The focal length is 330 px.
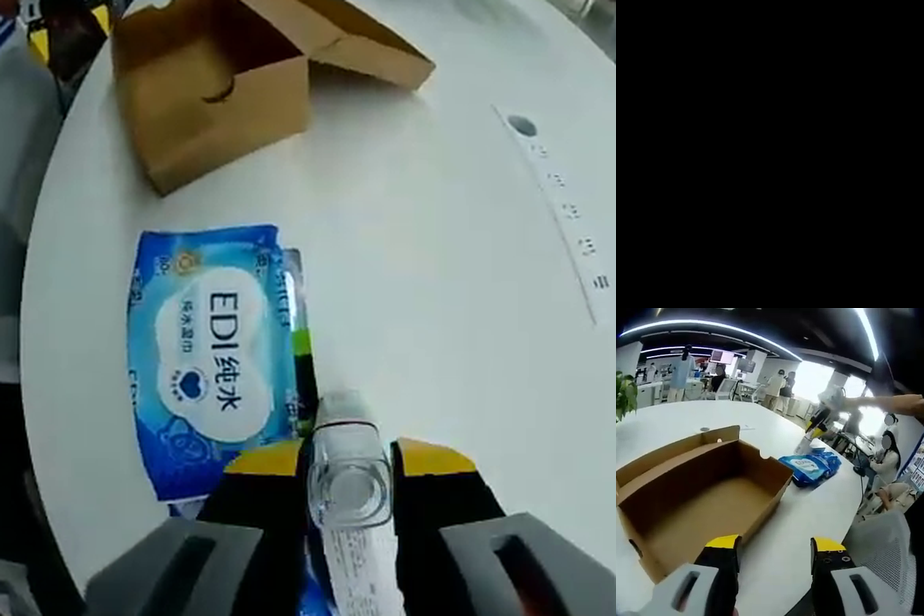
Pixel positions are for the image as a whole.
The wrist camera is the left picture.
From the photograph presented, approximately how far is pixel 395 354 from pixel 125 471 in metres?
0.237

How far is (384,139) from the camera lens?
28.9cm

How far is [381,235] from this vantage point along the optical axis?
261 mm

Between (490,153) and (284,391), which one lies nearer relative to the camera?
(284,391)

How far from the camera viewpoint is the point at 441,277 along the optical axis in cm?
25.1

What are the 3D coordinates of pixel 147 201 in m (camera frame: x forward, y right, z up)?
(0.278, -0.154, 0.098)

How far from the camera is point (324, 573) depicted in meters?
0.156

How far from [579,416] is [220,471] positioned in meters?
0.298

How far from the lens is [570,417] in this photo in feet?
0.702

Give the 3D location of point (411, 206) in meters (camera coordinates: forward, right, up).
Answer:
(0.268, 0.088, 0.088)

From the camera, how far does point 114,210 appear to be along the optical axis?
0.277 metres

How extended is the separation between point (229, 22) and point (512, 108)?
1.263ft

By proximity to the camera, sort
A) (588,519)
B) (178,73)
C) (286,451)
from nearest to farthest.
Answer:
(286,451) < (588,519) < (178,73)

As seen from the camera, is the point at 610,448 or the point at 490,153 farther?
the point at 490,153

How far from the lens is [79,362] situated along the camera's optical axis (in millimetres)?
241

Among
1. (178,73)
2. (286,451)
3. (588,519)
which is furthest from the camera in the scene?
(178,73)

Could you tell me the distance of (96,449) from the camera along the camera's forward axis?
0.222m

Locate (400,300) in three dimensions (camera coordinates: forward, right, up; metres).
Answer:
(0.247, 0.070, 0.005)

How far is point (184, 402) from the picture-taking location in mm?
193

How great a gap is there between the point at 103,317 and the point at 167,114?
171mm

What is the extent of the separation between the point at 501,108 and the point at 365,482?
0.430m

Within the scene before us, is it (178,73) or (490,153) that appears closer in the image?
(490,153)

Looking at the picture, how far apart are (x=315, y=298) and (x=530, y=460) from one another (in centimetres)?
22.3
